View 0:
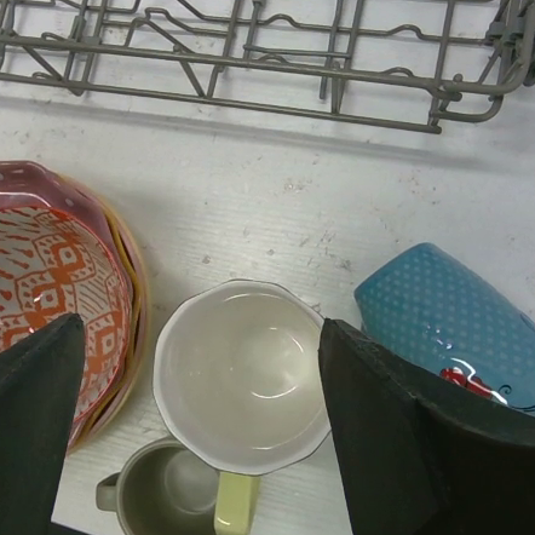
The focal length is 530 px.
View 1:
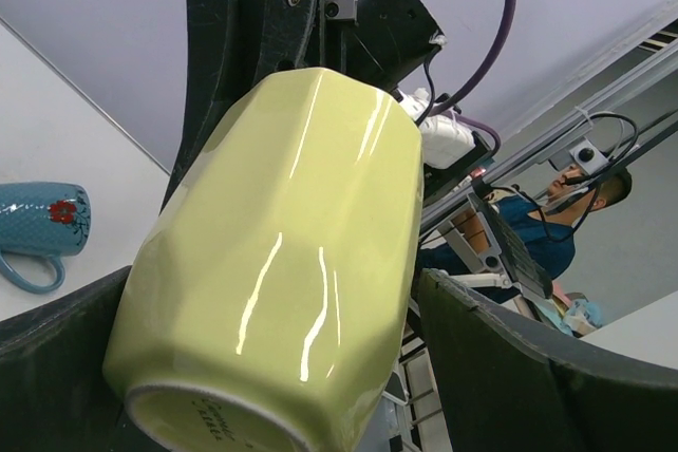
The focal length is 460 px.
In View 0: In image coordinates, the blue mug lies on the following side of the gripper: right.
